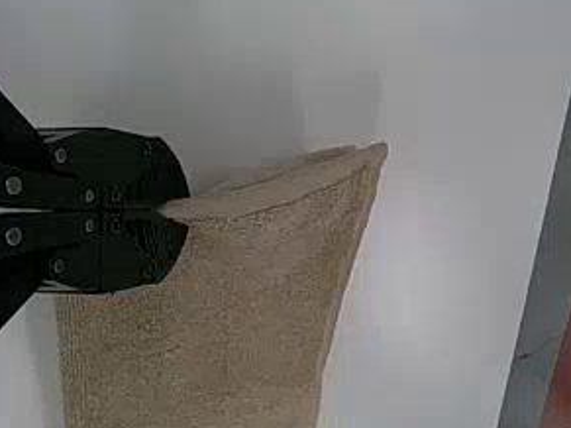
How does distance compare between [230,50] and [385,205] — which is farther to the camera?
[385,205]

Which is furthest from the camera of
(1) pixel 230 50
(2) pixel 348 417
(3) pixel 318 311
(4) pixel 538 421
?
(4) pixel 538 421

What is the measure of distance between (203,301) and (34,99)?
0.479 feet

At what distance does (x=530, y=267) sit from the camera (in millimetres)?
401

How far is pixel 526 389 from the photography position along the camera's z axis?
2223mm

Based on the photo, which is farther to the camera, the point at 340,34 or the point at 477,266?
the point at 477,266

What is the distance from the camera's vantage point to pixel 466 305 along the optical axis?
38.7 centimetres

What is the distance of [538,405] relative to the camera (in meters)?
2.35

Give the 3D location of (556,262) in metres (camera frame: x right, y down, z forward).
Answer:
(1.283, 0.230, 1.883)

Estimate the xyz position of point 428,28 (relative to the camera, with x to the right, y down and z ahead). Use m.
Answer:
(0.097, -0.126, 0.278)

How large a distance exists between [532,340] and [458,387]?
2.01 metres

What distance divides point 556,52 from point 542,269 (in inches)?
73.73

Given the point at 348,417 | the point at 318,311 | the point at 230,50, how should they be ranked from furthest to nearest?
1. the point at 348,417
2. the point at 318,311
3. the point at 230,50

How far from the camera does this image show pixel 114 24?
0.22m

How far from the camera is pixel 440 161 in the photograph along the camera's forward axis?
0.32 metres

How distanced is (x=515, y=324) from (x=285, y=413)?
0.856 feet

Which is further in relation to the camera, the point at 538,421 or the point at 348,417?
the point at 538,421

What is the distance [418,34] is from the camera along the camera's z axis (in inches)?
10.89

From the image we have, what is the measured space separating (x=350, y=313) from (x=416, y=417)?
0.17m

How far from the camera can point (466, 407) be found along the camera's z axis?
0.44m

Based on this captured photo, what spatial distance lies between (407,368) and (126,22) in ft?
1.15

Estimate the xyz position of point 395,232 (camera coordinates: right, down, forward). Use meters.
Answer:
(0.087, 0.015, 0.328)

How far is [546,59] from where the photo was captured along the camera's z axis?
1.045 feet
